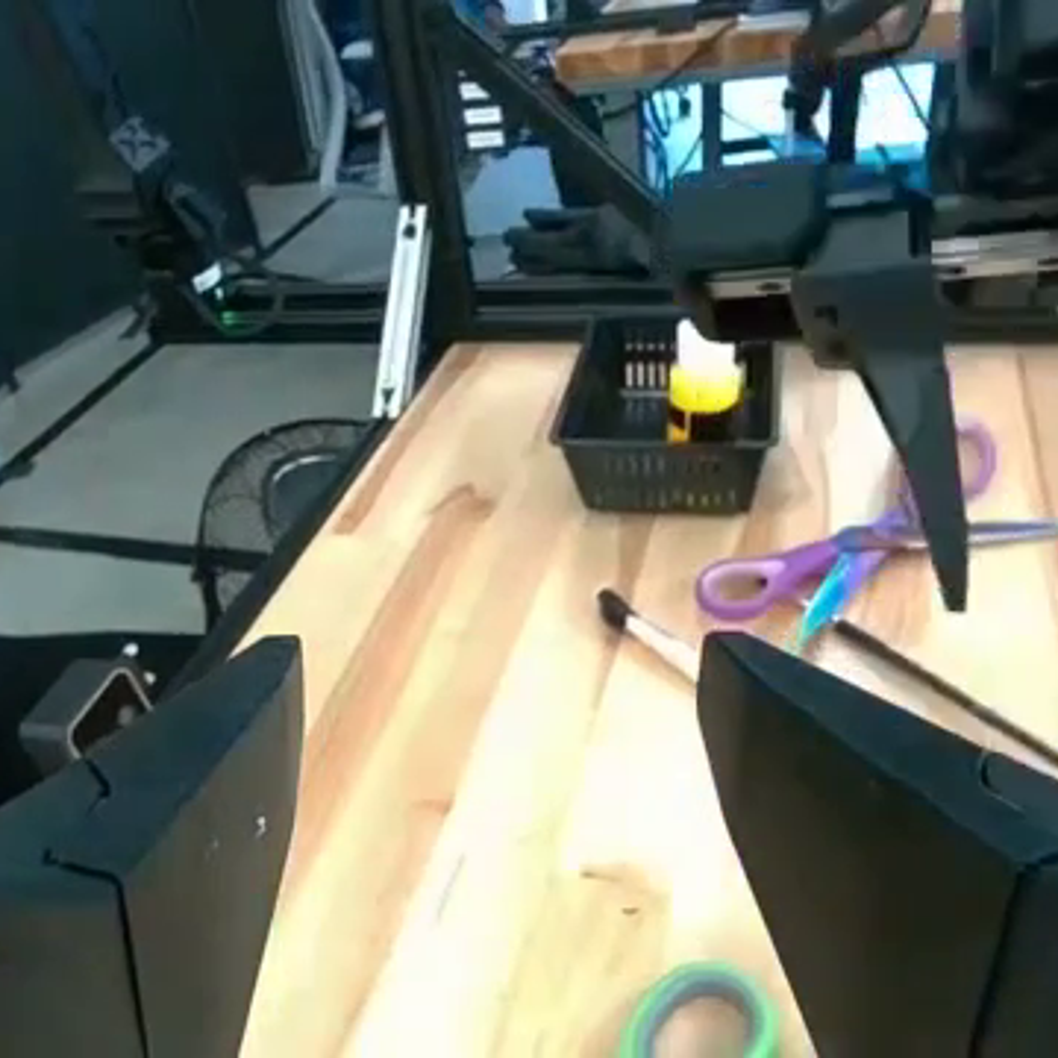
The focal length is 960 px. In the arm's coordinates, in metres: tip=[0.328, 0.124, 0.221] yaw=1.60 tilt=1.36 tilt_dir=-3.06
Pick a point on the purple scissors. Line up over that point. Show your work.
Purple scissors: pixel (839, 559)
Going straight down, the gripper lands: below the image
Error right in the image ≈ 0.131 m
Error up in the image ≈ 0.282 m
Image right, in the arm's axes = (cos(yaw), sin(yaw)) = (cos(1.60), sin(1.60)) = (-0.029, 1.000)
Image up, in the arm's axes = (-sin(yaw), cos(yaw)) = (-1.000, -0.029)
Move = error right × image right + error up × image up = 0.131 × (-0.029, 1.000) + 0.282 × (-1.000, -0.029) = (-0.286, 0.123) m
Goal = tip + move = (0.328, 0.124) + (-0.286, 0.123) = (0.042, 0.247) m
Distance to move = √((-0.286)² + 0.123²) = 0.311 m
Already lined up (within 0.02 m)? 0.311 ≥ 0.02, so no
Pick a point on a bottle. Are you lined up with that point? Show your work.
Bottle: pixel (709, 377)
Going straight down, the gripper lands: below the image
Error right in the image ≈ 0.090 m
Error up in the image ≈ 0.343 m
Image right, in the arm's axes = (cos(yaw), sin(yaw)) = (cos(1.60), sin(1.60)) = (-0.029, 1.000)
Image up, in the arm's axes = (-sin(yaw), cos(yaw)) = (-1.000, -0.029)
Move = error right × image right + error up × image up = 0.090 × (-0.029, 1.000) + 0.343 × (-1.000, -0.029) = (-0.346, 0.080) m
Goal = tip + move = (0.328, 0.124) + (-0.346, 0.080) = (-0.018, 0.204) m
Distance to move = √((-0.346)² + 0.080²) = 0.355 m
Lined up (within 0.02 m)? 0.355 ≥ 0.02, so no
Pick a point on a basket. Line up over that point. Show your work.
Basket: pixel (645, 474)
Going straight down, the gripper lands: below the image
Error right in the image ≈ 0.054 m
Error up in the image ≈ 0.344 m
Image right, in the arm's axes = (cos(yaw), sin(yaw)) = (cos(1.60), sin(1.60)) = (-0.029, 1.000)
Image up, in the arm's axes = (-sin(yaw), cos(yaw)) = (-1.000, -0.029)
Move = error right × image right + error up × image up = 0.054 × (-0.029, 1.000) + 0.344 × (-1.000, -0.029) = (-0.346, 0.044) m
Goal = tip + move = (0.328, 0.124) + (-0.346, 0.044) = (-0.018, 0.168) m
Distance to move = √((-0.346)² + 0.044²) = 0.349 m
Already lined up (within 0.02 m)? 0.349 ≥ 0.02, so no
